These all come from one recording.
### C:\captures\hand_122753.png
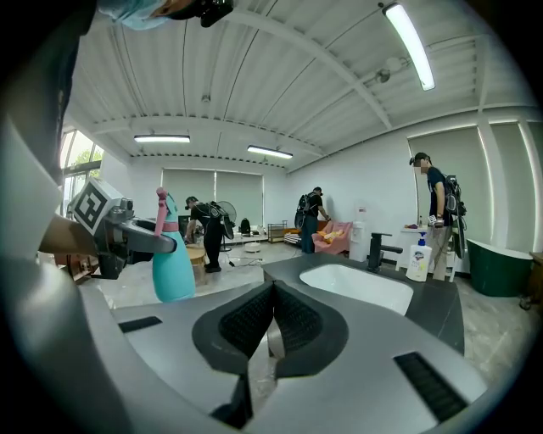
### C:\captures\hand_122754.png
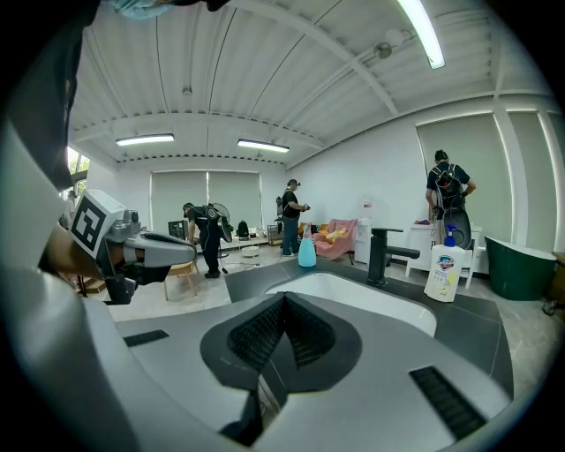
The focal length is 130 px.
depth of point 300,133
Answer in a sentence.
That's 2.74m.
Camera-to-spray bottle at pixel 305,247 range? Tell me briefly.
0.59m, roughly.
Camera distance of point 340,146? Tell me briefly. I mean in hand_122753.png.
Looks like 2.84m.
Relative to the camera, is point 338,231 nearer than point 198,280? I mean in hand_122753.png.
no
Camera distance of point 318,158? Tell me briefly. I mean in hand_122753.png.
About 3.55m from the camera.
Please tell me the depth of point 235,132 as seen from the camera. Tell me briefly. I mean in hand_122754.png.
Maybe 2.53m.
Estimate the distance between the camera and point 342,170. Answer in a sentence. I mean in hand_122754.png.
It's 2.91m away.
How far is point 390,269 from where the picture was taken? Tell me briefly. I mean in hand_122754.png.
Estimated at 1.87m.
